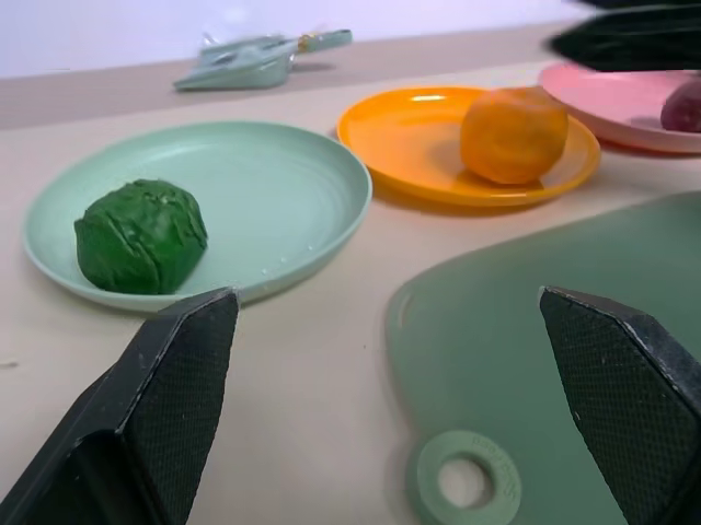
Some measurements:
Find which of the spot at pixel (578, 181) and the spot at pixel (232, 41) lies farther from the camera.
Answer: spot at pixel (232, 41)
depth of the spot at pixel (137, 164)
In inches, please. Just the number.
Answer: 11.8
Can you estimate how far the spot at pixel (514, 198) is from the spot at pixel (232, 41), in inches? Just the number.
Answer: 18.9
How far back from the lens is the spot at pixel (514, 198), in inches? Just the number.
Answer: 10.5
Looking at this photo, is the spot at pixel (368, 247) or the spot at pixel (366, 403) farther from where the picture was taken?
Answer: spot at pixel (368, 247)
I'd like the distance from the camera to the spot at pixel (640, 209). In inches, please. Just the number.
Answer: 11.1
Can you measure the spot at pixel (640, 209) to the spot at pixel (366, 403), in inches? Just the number.
Answer: 9.2
